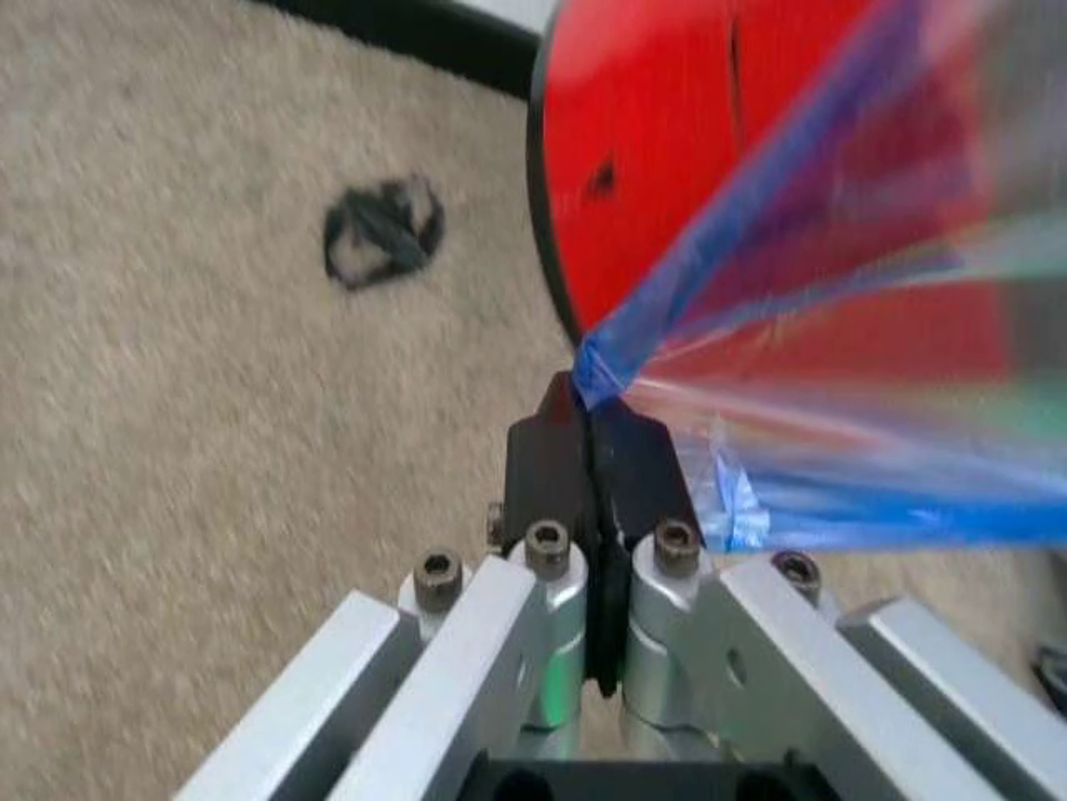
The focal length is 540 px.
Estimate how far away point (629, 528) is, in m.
0.096
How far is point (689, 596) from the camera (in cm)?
8.6
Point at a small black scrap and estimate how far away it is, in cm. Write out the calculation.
Pixel: (384, 232)
Endpoints: (323, 246), (444, 219)
Span in the image = √((444 − 323)² + (246 − 219)²) = 124 px
Actual span ≈ 9.4 cm
Depth = focal length × actual span ÷ span in the image = 540 × 9.4 ÷ 124 = 40.9 cm
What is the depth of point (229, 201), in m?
0.369
